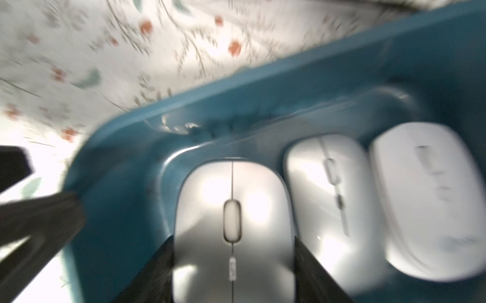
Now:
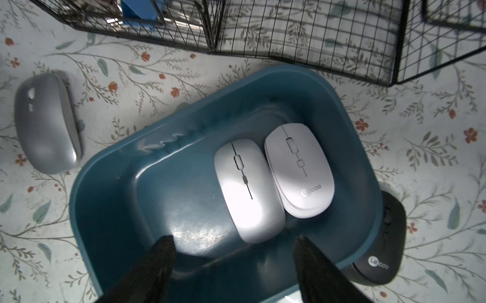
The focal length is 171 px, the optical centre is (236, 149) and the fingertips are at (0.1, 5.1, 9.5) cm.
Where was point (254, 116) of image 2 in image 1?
[356, 101]
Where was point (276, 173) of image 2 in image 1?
[392, 200]
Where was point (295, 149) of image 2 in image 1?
[436, 168]
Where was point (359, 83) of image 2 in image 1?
out of view
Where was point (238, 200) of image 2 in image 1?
[321, 231]
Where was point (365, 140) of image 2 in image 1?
out of view
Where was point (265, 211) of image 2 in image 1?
[365, 258]
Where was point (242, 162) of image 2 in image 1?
[338, 173]
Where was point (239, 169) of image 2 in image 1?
[331, 183]
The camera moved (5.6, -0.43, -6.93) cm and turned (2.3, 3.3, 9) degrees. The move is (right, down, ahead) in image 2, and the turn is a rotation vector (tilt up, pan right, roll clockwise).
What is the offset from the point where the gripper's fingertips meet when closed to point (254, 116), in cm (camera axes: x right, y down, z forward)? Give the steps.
Match in image 1: (356, 101)
Lens distortion: small
With the camera's turn undone = (356, 101) rotated by (-2.3, -3.3, -9) degrees = (333, 93)
Shift in x = 333 - 254 = 79 px
Pixels from centre = 333 - 236 = 97 px
Depth = (focal length × move right - pixels from centre × move ahead) / shift = (171 × 5.6 - 97 × (-6.93)) / 79 = (957.6 - (-672.21)) / 79 = 1629.81 / 79 = 20.6 cm
Right of the camera ≈ 2.1 cm
Down from the camera ≈ -3.7 cm
From the fingertips = (right, down, depth) - fingertips = (2.1, -3.7, 20.6) - (0.1, 5.1, 9.5) = (2.0, -8.8, 11.1) cm
Would the fingertips close on that exact spot? no
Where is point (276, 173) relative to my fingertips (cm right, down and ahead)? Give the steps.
Match in image 1: (392, 200)
Lens distortion: small
With the camera's turn undone = (392, 200) rotated by (-2.3, -3.3, -9) degrees = (382, 181)
Shift in x = 382 - 276 = 106 px
Pixels from centre = 382 - 236 = 146 px
Depth = (focal length × move right - pixels from centre × move ahead) / shift = (171 × 5.6 - 146 × (-6.93)) / 106 = (957.6 - (-1011.78)) / 106 = 1969.38 / 106 = 18.6 cm
Right of the camera ≈ 4.3 cm
Down from the camera ≈ 2.4 cm
From the fingertips = (right, down, depth) - fingertips = (4.3, 2.4, 18.6) - (0.1, 5.1, 9.5) = (4.2, -2.7, 9.1) cm
Would the fingertips close on that exact spot? no
